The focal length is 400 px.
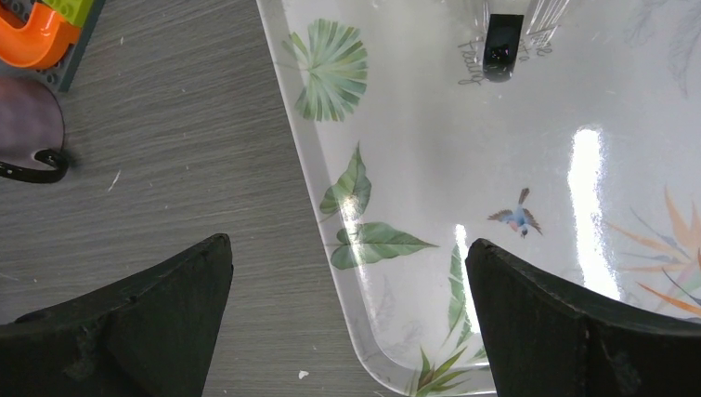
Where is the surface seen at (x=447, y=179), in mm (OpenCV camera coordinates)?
(65, -12, 265)

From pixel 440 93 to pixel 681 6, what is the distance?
135 mm

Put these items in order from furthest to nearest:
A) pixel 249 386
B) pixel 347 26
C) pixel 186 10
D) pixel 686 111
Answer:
pixel 249 386 > pixel 186 10 > pixel 347 26 > pixel 686 111

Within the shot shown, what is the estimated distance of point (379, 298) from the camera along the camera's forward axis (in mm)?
293

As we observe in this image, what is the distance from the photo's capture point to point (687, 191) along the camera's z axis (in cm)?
22.4

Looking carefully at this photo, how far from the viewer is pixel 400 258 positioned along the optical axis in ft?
0.931

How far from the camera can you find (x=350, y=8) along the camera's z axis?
0.889 ft

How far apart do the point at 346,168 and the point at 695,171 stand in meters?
0.209

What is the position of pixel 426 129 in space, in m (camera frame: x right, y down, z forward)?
(0.051, -0.045, 0.265)

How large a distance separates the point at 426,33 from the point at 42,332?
25.2 cm

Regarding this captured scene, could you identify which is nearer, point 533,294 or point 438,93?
point 533,294

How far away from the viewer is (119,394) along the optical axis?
80mm

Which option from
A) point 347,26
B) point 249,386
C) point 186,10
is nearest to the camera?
point 347,26

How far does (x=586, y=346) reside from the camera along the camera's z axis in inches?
2.86

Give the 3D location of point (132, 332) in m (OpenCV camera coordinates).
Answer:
(-0.046, 0.028, 0.084)

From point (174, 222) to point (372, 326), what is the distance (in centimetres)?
19.2

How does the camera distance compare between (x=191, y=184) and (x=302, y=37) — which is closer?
(x=302, y=37)

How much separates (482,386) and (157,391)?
23.5 cm

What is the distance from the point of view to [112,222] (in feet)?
1.222

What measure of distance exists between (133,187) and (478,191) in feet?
0.968

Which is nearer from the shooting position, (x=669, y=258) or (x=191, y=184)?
(x=669, y=258)

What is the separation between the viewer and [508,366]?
0.360ft

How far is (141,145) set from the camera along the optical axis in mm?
350
